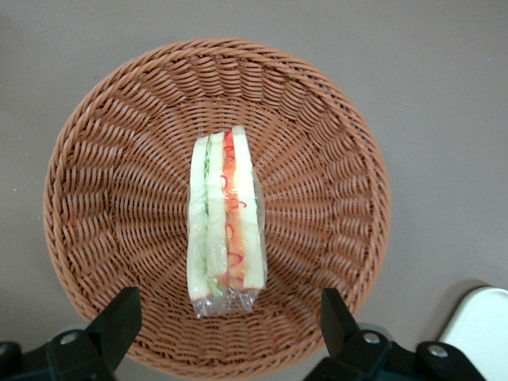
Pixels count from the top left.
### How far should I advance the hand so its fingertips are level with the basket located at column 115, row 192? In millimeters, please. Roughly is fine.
Roughly 143 mm ahead of the tips.

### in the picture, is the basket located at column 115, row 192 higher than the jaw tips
Yes.

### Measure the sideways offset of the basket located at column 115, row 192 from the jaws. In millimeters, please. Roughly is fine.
Roughly 124 mm to the left.

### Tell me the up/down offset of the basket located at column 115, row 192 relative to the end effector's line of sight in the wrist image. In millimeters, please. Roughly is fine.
Go 31 mm up.

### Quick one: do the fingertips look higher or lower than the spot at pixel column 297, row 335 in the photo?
The fingertips are higher in the photo.

